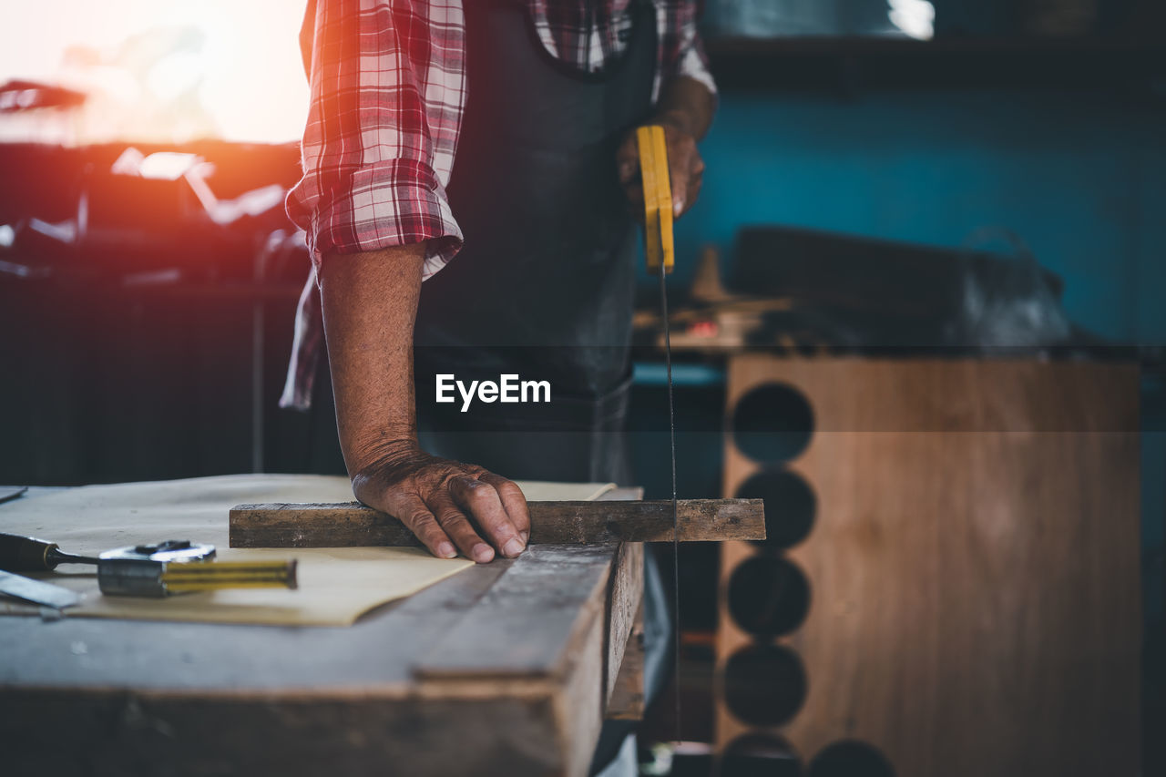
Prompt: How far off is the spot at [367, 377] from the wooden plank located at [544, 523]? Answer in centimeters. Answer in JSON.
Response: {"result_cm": 21.8}

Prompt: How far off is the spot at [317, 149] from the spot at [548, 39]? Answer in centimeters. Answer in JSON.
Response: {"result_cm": 37.6}

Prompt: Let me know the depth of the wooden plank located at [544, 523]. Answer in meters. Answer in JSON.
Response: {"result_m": 0.890}

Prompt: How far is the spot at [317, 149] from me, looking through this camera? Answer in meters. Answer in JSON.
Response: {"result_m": 1.015}

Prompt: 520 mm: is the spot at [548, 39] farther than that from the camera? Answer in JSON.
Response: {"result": true}

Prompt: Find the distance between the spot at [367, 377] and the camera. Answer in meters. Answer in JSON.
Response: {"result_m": 0.973}

